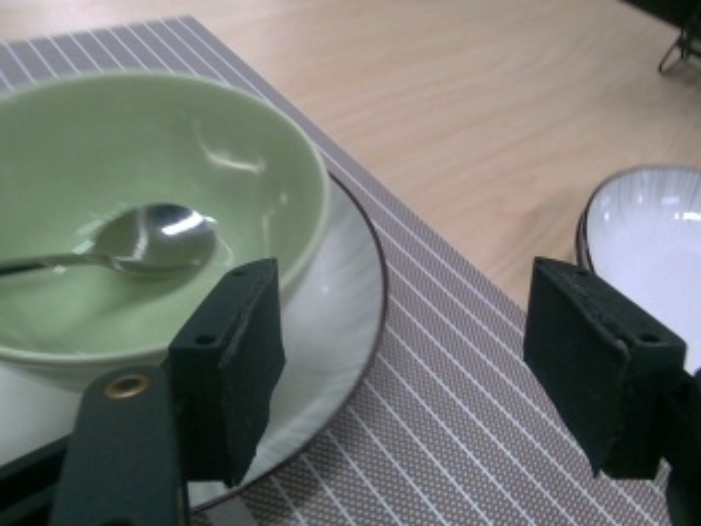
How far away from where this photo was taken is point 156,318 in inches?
7.42

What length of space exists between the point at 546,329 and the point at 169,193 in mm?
165

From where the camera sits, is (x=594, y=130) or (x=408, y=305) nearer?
(x=408, y=305)

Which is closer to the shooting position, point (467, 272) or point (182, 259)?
point (182, 259)

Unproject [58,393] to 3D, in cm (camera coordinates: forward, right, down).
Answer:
(16.8, -10.3, 4.6)

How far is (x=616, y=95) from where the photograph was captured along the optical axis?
0.404 meters

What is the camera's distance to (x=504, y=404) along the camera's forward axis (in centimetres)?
20.0

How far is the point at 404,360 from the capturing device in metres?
0.205

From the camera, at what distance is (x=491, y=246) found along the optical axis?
0.259 meters

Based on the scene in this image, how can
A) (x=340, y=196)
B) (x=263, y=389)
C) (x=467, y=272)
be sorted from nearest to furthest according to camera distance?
(x=263, y=389)
(x=340, y=196)
(x=467, y=272)

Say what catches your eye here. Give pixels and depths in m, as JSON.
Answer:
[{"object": "green bowl", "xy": [101, 185], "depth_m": 0.190}, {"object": "spoon", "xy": [132, 242], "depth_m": 0.189}]

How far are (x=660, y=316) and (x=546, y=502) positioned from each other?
113 millimetres

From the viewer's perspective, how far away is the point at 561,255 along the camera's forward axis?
0.264 metres

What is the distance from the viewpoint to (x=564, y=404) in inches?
3.41

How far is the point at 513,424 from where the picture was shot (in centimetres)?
19.4

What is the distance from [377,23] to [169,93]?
0.289 meters

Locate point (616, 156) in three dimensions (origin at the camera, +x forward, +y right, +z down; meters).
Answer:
(0.339, 0.194, -0.077)

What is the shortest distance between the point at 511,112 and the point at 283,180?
242 mm
